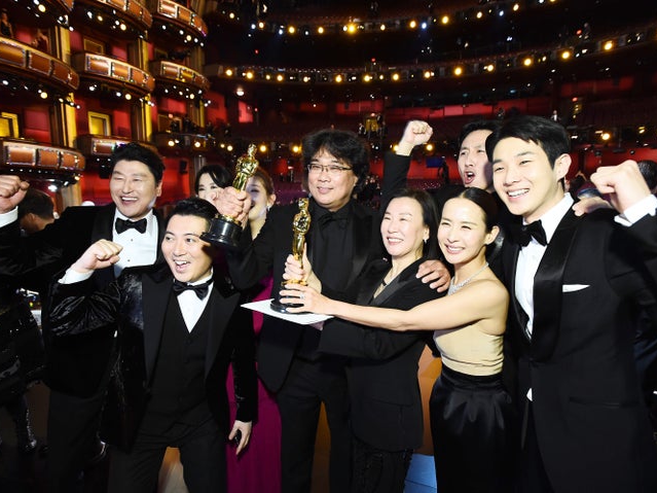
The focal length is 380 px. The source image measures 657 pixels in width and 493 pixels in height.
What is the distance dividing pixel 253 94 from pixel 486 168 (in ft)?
76.2

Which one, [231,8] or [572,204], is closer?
[572,204]

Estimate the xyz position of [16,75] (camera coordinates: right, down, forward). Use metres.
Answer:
(-8.20, -4.50, 10.22)

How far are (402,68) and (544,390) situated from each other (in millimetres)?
21330

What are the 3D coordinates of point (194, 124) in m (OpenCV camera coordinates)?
(-6.29, -5.77, 18.05)

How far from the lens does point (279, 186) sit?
23.0m

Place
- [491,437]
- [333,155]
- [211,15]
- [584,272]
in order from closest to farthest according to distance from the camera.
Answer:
[584,272]
[491,437]
[333,155]
[211,15]

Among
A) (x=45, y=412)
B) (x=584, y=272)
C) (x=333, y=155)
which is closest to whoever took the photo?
(x=584, y=272)

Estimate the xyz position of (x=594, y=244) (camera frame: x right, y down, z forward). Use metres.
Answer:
(0.89, -0.01, 1.25)

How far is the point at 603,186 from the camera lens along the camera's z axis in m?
1.03

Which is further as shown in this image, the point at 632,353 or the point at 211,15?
the point at 211,15

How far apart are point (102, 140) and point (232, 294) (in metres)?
14.1

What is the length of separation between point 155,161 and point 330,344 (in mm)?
1579

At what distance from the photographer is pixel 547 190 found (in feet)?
4.47

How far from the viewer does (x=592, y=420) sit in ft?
4.17

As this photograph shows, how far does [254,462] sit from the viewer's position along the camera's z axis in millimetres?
2264

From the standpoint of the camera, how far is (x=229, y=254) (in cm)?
193

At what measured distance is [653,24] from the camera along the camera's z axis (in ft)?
48.4

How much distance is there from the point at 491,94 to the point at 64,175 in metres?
20.6

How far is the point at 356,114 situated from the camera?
24.4 m

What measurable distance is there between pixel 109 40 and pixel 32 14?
387 cm

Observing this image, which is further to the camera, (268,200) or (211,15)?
(211,15)

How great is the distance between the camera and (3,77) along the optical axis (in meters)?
10.2
